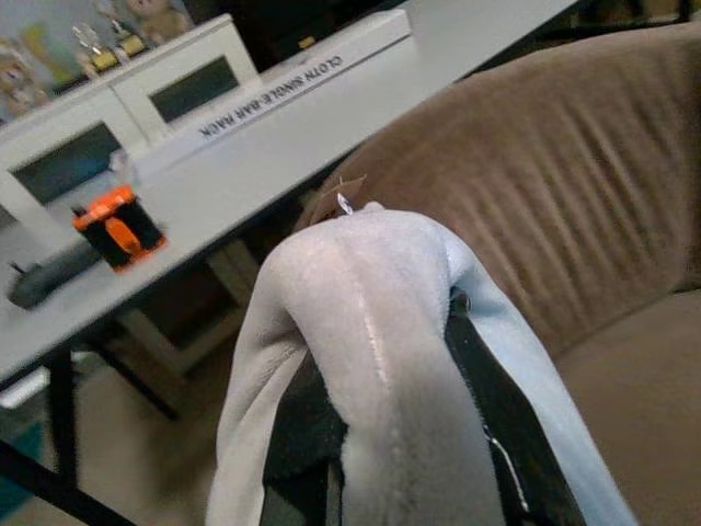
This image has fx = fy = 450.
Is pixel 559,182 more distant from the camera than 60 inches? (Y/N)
N
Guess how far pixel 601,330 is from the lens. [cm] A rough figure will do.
approximately 65 centimetres
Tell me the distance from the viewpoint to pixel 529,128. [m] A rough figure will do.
approximately 0.59 metres
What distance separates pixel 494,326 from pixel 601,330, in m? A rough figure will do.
approximately 0.63 metres
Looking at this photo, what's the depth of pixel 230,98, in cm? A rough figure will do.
approximately 96 centimetres
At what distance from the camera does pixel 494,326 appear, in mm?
approximately 114 millimetres
